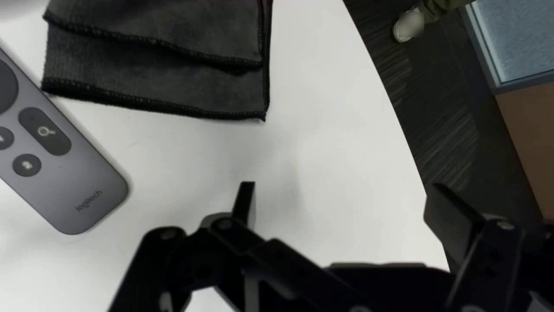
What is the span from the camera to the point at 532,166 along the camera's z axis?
6.747 ft

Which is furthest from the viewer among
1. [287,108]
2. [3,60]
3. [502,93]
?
[502,93]

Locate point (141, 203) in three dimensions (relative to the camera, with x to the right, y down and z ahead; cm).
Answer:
(-9.3, 3.1, 21.5)

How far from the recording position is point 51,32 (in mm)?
190

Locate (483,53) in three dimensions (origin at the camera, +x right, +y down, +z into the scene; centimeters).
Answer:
(125.9, -63.9, 195.9)

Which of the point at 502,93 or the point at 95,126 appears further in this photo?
the point at 502,93

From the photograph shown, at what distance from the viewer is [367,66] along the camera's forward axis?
337 mm

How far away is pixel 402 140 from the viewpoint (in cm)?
35.5

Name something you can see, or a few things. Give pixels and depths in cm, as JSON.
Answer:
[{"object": "grey remote", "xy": [82, 182], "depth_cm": 19.1}, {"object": "towel", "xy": [159, 82], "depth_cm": 21.3}]

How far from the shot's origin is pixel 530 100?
6.204ft

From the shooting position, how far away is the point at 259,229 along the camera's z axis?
0.844 feet

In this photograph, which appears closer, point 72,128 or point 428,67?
point 72,128

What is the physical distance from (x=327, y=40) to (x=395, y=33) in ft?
4.606

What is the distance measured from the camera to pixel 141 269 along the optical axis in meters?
0.091

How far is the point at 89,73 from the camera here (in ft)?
0.638

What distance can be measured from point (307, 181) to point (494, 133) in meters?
2.098

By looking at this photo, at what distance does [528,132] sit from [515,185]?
0.337 metres

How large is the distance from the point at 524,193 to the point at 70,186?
8.335 ft
